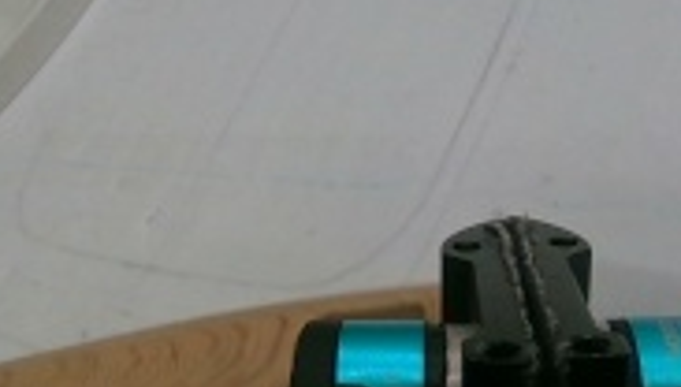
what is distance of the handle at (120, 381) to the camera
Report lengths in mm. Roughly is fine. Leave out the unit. 143
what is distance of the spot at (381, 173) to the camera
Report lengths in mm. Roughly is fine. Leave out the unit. 160
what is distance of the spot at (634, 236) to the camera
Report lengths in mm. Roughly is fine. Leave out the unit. 120
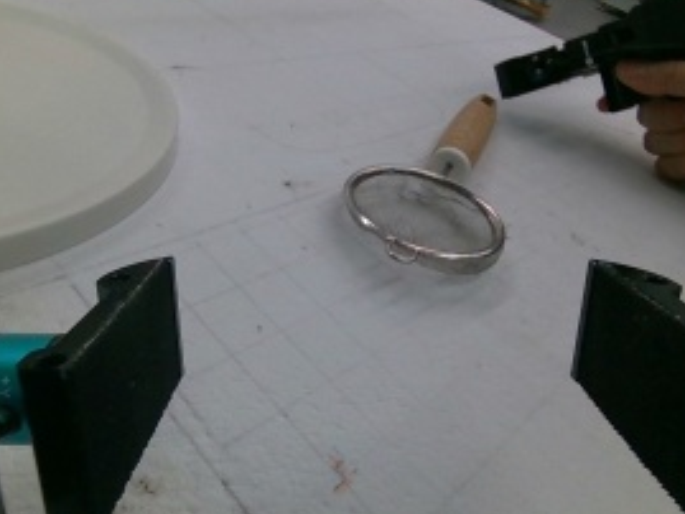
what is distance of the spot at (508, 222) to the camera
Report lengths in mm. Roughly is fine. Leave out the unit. 276
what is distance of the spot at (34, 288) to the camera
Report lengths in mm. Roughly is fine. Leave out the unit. 166
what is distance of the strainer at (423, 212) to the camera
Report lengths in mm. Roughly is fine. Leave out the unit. 263
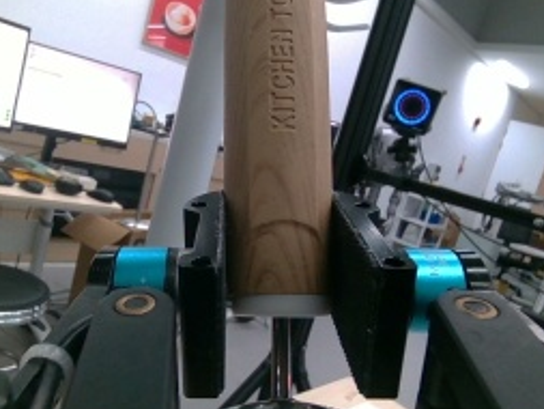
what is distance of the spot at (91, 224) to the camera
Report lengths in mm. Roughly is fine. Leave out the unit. 1821
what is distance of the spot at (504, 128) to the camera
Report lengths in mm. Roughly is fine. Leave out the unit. 6121
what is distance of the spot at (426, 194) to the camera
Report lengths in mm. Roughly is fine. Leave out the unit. 1370
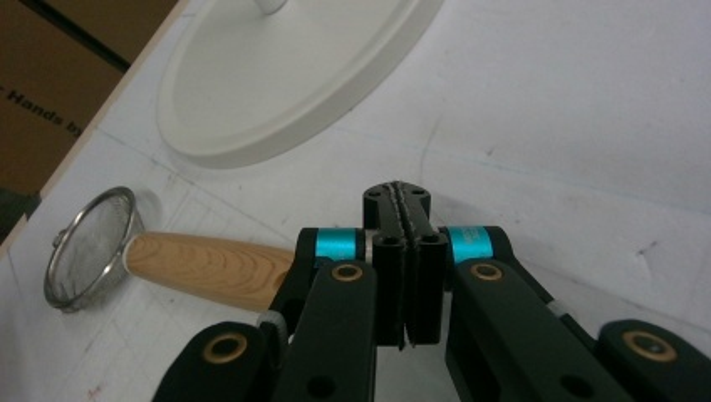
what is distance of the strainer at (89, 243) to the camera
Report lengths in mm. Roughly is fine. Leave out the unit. 228
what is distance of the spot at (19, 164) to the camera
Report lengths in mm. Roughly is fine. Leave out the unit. 1329
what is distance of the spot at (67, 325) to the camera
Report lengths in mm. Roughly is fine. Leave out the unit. 198
